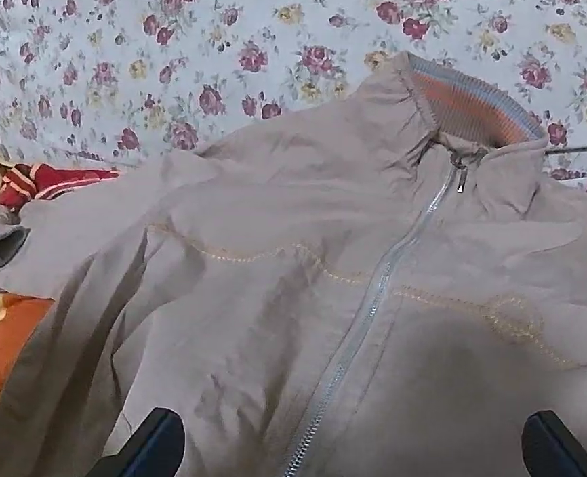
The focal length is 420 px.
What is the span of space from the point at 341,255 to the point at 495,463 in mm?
173

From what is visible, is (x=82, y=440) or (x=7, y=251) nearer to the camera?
(x=82, y=440)

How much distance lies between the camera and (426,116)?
0.318 meters

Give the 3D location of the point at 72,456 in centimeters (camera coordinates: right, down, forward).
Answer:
(-12.4, 11.0, 17.9)

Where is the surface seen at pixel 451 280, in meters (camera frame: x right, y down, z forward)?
(0.101, 0.026, 0.253)

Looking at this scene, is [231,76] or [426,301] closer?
[426,301]

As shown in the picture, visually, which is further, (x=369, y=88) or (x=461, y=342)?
(x=369, y=88)

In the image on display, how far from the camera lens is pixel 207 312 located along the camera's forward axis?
21.5 cm

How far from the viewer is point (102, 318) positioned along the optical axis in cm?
24.0

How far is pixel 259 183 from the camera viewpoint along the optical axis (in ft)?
1.150

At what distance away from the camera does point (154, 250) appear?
290 millimetres

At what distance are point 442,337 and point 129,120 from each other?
0.393 meters

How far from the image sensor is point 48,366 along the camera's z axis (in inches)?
8.33

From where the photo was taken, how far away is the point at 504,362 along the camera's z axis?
19.3cm

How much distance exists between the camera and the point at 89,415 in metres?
0.196

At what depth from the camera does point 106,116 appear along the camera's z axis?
44.0 cm

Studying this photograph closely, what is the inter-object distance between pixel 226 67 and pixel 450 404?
0.357 metres

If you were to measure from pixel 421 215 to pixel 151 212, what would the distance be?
0.214m

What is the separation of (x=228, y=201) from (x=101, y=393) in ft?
0.593

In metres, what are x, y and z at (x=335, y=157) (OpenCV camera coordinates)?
(0.034, -0.068, 0.344)

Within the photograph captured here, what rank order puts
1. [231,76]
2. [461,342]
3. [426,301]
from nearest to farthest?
1. [461,342]
2. [426,301]
3. [231,76]

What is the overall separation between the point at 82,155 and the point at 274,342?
394mm

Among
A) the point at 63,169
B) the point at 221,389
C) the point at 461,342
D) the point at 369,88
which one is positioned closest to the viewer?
the point at 221,389
